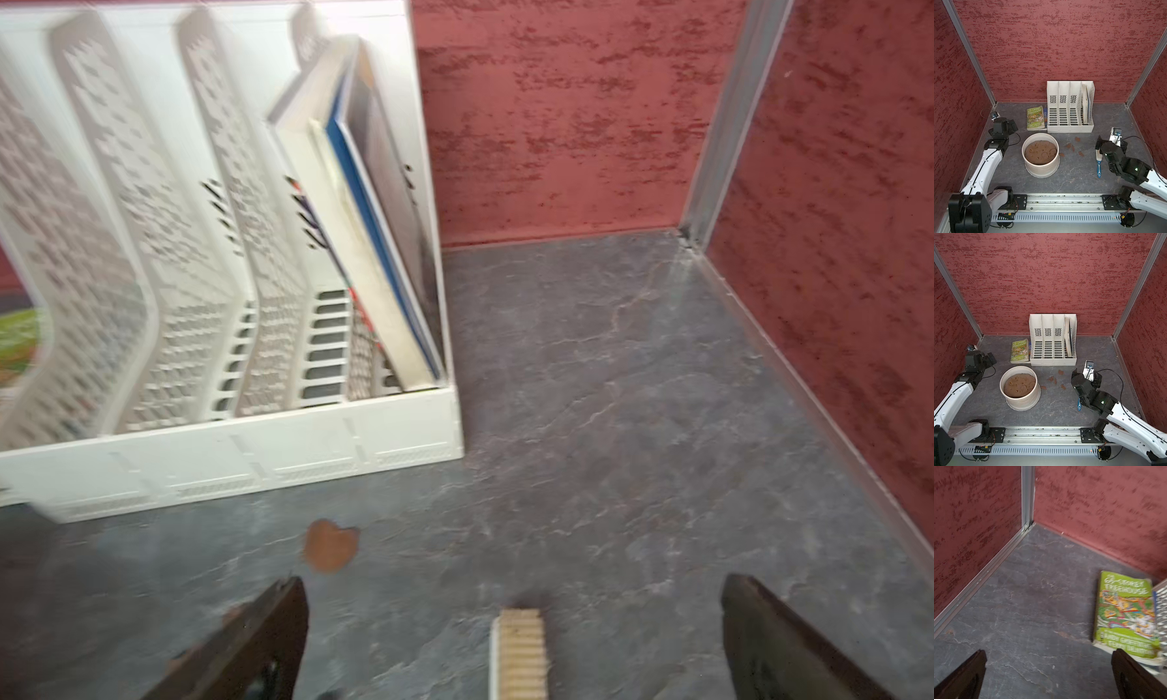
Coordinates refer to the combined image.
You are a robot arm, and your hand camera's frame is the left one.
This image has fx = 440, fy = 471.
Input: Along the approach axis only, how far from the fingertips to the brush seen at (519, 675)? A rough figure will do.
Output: 10cm
